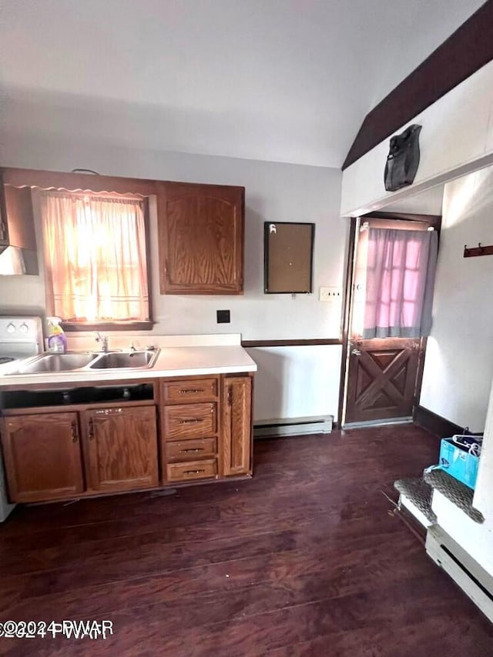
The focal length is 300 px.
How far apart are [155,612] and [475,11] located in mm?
3069

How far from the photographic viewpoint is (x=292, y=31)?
1.56 m

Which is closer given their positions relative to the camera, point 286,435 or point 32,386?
point 32,386

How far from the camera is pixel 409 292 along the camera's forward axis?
2.87 metres

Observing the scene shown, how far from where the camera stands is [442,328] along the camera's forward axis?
286 centimetres

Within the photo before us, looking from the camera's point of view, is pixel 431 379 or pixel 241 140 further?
pixel 431 379

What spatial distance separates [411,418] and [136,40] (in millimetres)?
3758

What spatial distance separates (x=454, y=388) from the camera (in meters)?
2.73

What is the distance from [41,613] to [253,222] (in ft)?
8.59

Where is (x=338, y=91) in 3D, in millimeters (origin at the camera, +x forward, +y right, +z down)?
(1963, 608, -1564)

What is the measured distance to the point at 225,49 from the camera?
164cm

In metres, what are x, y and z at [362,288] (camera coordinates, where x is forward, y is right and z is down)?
(2.76, 1.08, -0.38)

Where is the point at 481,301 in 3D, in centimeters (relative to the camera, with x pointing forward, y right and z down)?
(248, 196, -23)

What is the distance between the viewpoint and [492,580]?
52.7 inches

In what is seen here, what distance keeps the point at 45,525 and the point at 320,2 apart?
317 cm

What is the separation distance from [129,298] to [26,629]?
186 centimetres

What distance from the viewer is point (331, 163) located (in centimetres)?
250

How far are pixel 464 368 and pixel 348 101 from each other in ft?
7.75

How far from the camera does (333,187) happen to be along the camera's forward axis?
257 cm

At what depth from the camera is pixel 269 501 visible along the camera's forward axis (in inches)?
78.5

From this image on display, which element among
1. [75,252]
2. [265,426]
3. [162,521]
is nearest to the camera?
[162,521]

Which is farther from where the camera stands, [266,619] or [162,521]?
[162,521]

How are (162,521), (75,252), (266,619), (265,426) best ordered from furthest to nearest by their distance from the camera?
1. (265,426)
2. (75,252)
3. (162,521)
4. (266,619)
